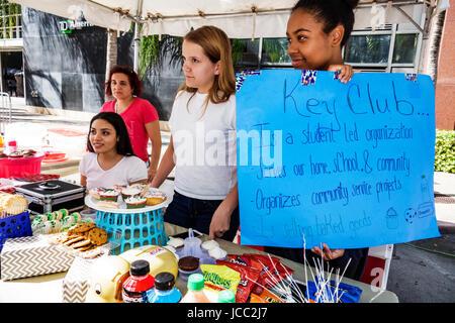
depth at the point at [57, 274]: 1.25 meters
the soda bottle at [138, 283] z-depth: 0.99 meters
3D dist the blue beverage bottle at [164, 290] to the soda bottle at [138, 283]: 0.07 meters
